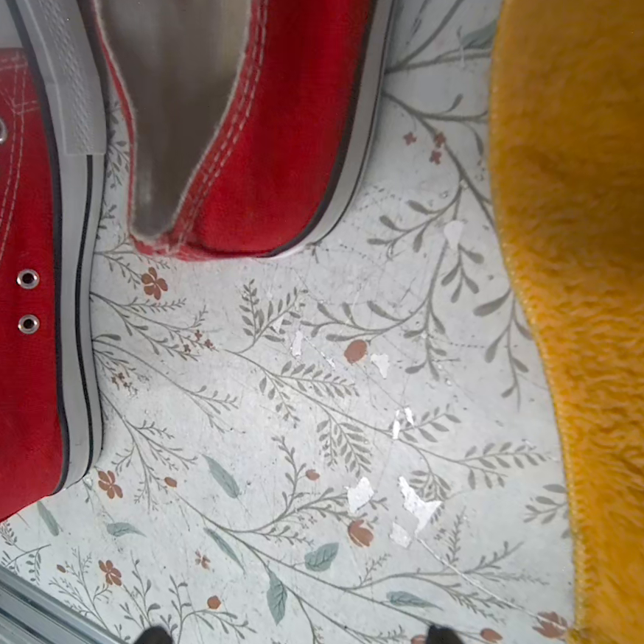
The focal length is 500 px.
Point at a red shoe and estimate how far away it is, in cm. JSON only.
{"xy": [243, 35], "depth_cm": 12.5}
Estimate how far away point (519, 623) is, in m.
0.204
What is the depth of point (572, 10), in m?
0.135
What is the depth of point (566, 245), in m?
0.148
